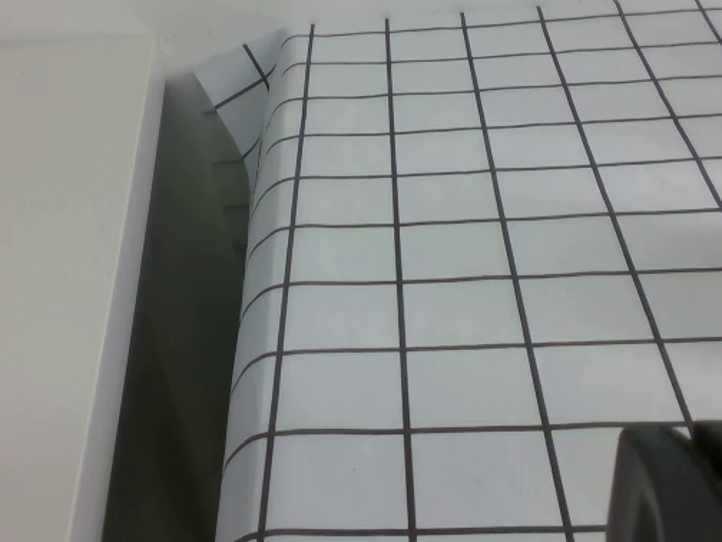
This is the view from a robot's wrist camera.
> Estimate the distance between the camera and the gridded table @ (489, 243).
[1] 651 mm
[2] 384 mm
[2]
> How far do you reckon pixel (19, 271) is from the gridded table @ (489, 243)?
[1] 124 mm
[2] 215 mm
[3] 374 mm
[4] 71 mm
[2]
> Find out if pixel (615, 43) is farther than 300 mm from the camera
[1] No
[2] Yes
[2]
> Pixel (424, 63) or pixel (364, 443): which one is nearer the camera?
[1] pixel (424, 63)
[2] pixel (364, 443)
[2]
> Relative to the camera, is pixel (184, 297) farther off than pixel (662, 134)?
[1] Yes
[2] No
[1]
